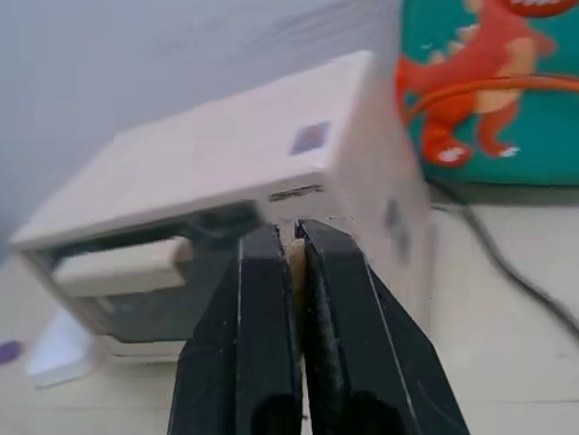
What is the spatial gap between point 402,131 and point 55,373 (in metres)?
0.477

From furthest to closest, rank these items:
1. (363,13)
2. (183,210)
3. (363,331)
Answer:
(363,13), (183,210), (363,331)

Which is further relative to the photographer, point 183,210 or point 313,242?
point 183,210

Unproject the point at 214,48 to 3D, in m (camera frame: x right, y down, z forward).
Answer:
(-0.103, -0.230, 0.658)

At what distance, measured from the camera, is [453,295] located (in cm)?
43.0

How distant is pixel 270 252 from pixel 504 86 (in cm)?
42.6

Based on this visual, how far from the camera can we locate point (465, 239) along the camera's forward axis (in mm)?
475

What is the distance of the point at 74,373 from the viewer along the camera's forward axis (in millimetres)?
567

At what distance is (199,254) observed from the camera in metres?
0.371

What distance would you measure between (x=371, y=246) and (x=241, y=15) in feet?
1.373

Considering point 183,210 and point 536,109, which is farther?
point 536,109

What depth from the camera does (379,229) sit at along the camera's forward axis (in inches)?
13.60

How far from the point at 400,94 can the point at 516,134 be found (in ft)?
0.387

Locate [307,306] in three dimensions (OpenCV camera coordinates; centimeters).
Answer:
(0.3, 1.5, 8.3)

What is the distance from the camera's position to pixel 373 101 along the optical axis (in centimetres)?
37.8

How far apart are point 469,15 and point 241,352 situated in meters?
0.468

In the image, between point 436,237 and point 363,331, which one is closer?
point 363,331

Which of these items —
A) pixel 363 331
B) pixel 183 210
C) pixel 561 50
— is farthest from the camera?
pixel 561 50

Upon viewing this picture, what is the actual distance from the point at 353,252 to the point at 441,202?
0.474m

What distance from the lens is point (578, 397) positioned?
0.327 metres

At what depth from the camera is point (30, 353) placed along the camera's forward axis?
0.649 meters

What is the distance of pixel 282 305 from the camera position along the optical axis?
7.0 centimetres

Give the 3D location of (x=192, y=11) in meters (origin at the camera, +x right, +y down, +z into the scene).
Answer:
(-0.129, -0.272, 0.632)
